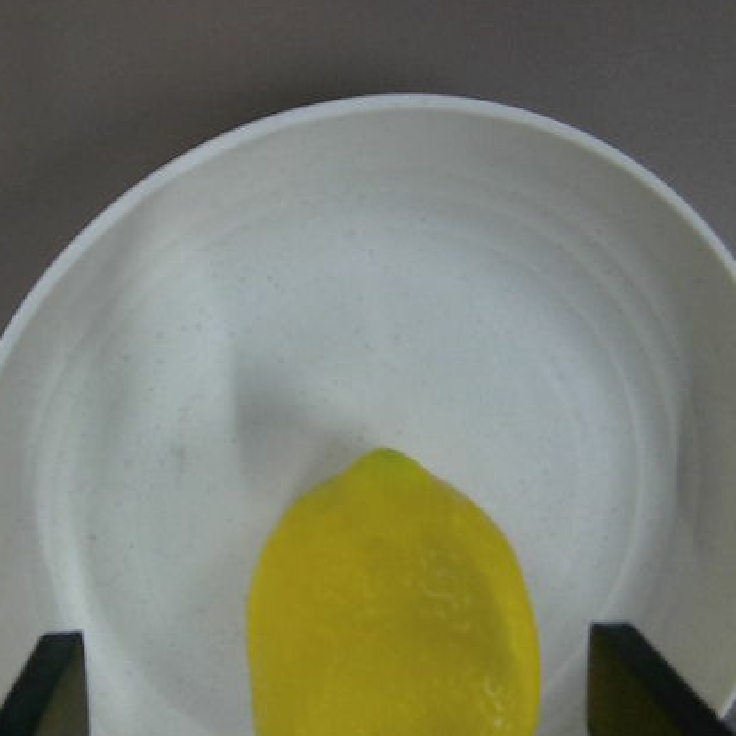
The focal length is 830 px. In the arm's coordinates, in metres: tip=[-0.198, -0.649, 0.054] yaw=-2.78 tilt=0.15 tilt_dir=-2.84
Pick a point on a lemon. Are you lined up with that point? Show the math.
Lemon: at (395, 642)
Where the gripper would land: (331, 646)
Error right in the image ≈ 0.009 m
Error up in the image ≈ 0.005 m
Image right, in the arm's axes = (cos(yaw), sin(yaw)) = (cos(-2.78), sin(-2.78)) = (-0.935, -0.354)
Image up, in the arm's axes = (-sin(yaw), cos(yaw)) = (0.354, -0.935)
Move = error right · image right + error up · image up = 0.009 · (-0.935, -0.354) + 0.005 · (0.354, -0.935) = (-0.007, -0.008) m
Target = tip + move = (-0.198, -0.649) + (-0.007, -0.008) = (-0.205, -0.657) m
Distance to move = √((-0.007)² + (-0.008)²) = 0.011 m
Lined up (within 0.02 m)? 0.011 < 0.02, so yes
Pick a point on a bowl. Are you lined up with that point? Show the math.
Bowl: at (450, 281)
Where the gripper would land: (331, 646)
Error right in the image ≈ 0.039 m
Error up in the image ≈ 0.067 m
Image right, in the arm's axes = (cos(yaw), sin(yaw)) = (cos(-2.78), sin(-2.78)) = (-0.935, -0.354)
Image up, in the arm's axes = (-sin(yaw), cos(yaw)) = (0.354, -0.935)
Move = error right · image right + error up · image up = 0.039 · (-0.935, -0.354) + 0.067 · (0.354, -0.935) = (-0.013, -0.076) m
Target = tip + move = (-0.198, -0.649) + (-0.013, -0.076) = (-0.211, -0.725) m
Distance to move = √((-0.013)² + (-0.076)²) = 0.077 m
Lined up (within 0.02 m)? 0.077 ≥ 0.02, so no
